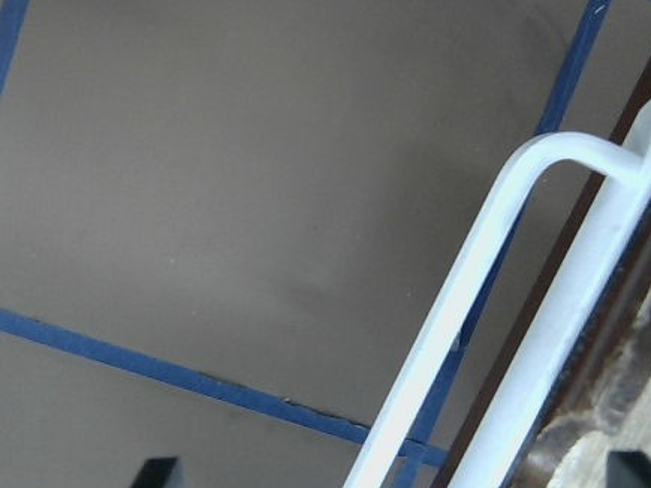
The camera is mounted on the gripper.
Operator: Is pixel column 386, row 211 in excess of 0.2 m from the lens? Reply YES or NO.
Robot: YES.
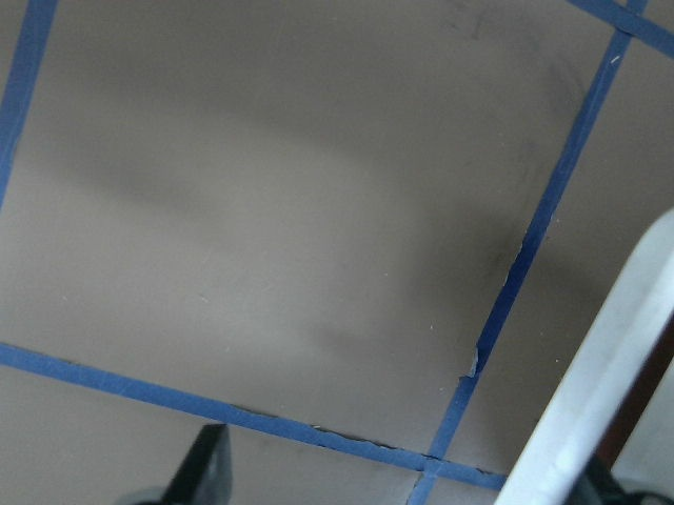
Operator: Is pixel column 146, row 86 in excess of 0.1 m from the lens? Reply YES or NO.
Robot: YES.
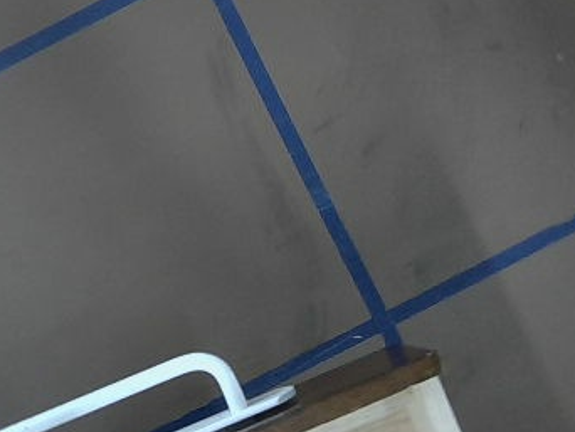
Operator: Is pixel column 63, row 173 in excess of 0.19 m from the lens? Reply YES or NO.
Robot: YES.
